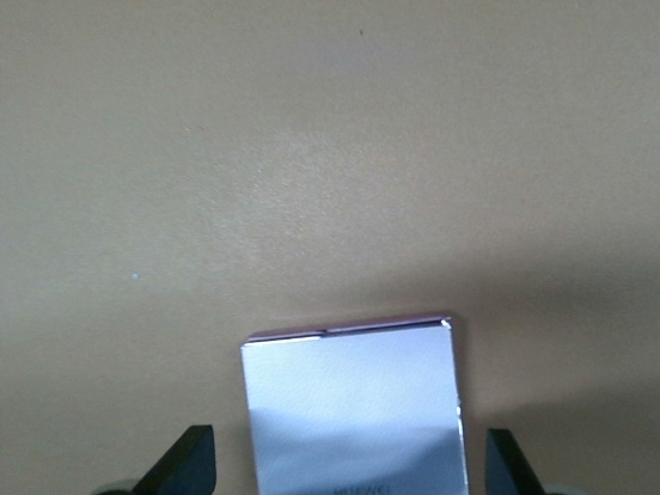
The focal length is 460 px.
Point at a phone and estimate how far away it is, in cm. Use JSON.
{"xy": [354, 402], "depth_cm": 15.8}
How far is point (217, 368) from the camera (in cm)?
18.0
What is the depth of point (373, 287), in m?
0.173
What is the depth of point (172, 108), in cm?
17.9
